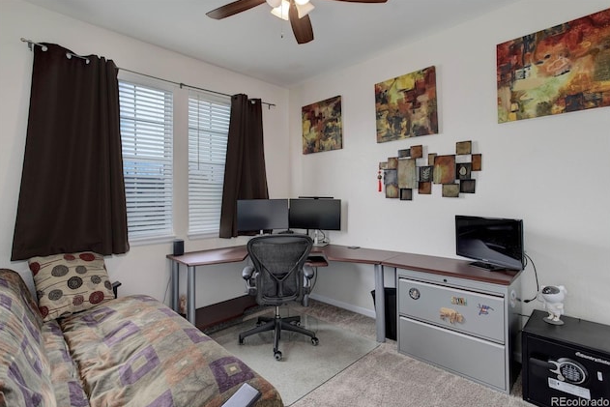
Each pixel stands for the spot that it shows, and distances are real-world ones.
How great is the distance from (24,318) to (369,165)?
3.05 m

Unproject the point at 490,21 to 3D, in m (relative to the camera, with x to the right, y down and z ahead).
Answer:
(1.53, -1.50, 2.54)

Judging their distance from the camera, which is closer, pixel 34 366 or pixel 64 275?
pixel 34 366

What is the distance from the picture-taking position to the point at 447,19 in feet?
8.66

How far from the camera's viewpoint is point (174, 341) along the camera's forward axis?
5.50 feet

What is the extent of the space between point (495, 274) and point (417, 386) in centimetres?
98

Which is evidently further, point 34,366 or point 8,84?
point 8,84

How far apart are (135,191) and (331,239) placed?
7.18 ft

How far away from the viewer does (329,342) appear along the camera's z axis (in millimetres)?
2832

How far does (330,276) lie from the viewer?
12.7 ft

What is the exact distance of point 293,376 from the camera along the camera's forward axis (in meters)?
2.30

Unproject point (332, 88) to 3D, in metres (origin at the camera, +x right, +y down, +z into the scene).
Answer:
(0.33, -1.42, 3.79)

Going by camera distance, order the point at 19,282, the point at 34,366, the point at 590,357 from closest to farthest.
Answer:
1. the point at 34,366
2. the point at 590,357
3. the point at 19,282

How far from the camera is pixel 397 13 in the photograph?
99.3 inches

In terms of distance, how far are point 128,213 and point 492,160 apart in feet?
10.7

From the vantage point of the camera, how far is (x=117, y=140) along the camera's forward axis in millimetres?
2699

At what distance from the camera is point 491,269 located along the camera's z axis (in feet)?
7.75

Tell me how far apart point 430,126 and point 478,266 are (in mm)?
1321

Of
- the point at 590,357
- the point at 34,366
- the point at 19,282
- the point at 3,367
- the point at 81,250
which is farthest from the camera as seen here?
the point at 81,250

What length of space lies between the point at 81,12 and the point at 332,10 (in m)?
2.02

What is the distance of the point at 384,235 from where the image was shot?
330 centimetres

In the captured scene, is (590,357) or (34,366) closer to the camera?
(34,366)

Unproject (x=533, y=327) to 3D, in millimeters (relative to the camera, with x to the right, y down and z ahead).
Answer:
(1526, 828, 2061)
